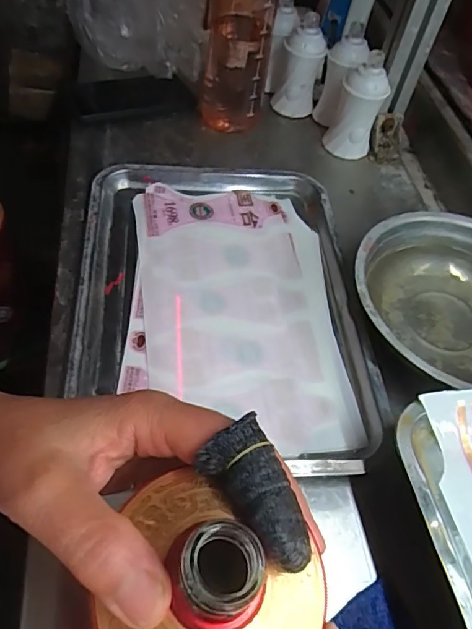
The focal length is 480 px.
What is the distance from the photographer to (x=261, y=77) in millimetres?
582

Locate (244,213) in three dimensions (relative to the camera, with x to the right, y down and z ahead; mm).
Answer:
(9, -112, 527)

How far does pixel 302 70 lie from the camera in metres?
0.62

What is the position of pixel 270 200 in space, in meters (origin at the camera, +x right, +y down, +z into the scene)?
(0.040, -0.131, 0.550)

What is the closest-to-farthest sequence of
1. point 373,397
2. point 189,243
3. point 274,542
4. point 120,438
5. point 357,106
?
point 274,542
point 120,438
point 373,397
point 189,243
point 357,106

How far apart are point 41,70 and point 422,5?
619 millimetres

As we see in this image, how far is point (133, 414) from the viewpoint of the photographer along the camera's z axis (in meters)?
0.19

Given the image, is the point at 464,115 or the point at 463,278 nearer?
the point at 463,278

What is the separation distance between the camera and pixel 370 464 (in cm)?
36.0

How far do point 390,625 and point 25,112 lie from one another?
2.996 feet

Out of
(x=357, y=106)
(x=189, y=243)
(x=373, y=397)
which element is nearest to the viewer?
(x=373, y=397)

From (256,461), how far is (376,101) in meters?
0.51

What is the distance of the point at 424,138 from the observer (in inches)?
26.64

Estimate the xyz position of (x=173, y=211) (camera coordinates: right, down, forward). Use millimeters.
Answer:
(-68, -112, 515)

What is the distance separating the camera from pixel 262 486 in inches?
6.73

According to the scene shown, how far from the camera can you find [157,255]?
1.573 ft

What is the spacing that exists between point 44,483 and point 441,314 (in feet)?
1.36

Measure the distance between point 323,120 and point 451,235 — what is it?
0.844 ft

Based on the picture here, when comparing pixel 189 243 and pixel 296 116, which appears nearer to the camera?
pixel 189 243

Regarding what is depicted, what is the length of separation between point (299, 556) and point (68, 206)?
434 millimetres

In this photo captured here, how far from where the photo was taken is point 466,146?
59.0 cm

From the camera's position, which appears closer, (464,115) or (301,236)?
(301,236)

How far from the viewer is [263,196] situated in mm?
551
